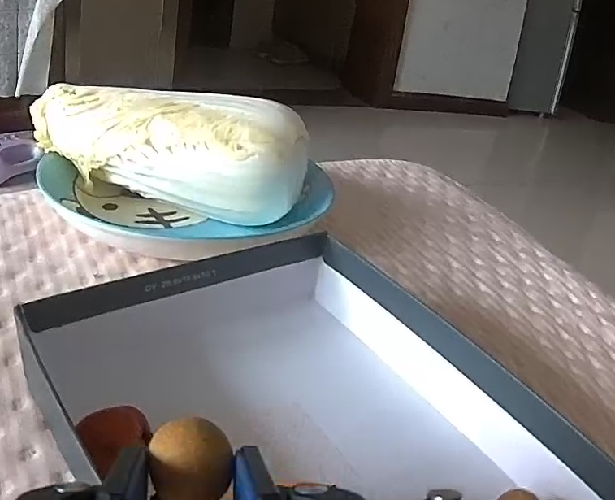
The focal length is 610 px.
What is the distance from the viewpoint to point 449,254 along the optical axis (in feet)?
1.456

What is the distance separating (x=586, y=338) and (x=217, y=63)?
2.824 m

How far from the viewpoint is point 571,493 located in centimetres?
23.0

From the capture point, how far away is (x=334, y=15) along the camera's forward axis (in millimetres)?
3055

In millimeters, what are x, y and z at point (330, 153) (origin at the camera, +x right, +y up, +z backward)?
(85, 340, -2123)

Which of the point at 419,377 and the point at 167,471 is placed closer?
the point at 167,471

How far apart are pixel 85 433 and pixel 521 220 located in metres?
1.941

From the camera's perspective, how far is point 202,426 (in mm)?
146

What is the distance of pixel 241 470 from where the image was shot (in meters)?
0.129

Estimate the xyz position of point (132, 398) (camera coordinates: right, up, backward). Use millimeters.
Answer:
(-77, -65, -254)

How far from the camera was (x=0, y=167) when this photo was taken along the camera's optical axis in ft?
4.576

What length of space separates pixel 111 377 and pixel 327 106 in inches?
98.07

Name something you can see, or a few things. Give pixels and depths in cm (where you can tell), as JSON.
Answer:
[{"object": "pale napa cabbage", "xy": [177, 150], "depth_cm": 37.3}, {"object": "shallow grey-rimmed white cardboard box", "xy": [478, 370], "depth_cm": 26.7}, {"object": "reddish-brown round fruit", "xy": [112, 432]}, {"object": "blue cartoon plate", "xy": [63, 199]}, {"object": "small round tan-brown fruit", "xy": [191, 464], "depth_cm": 13.7}]

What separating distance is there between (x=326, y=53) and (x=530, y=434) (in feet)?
10.269

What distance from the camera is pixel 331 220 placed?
45.3cm

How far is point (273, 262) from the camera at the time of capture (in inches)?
12.59

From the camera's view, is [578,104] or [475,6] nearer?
[475,6]

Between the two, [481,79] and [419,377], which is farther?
[481,79]
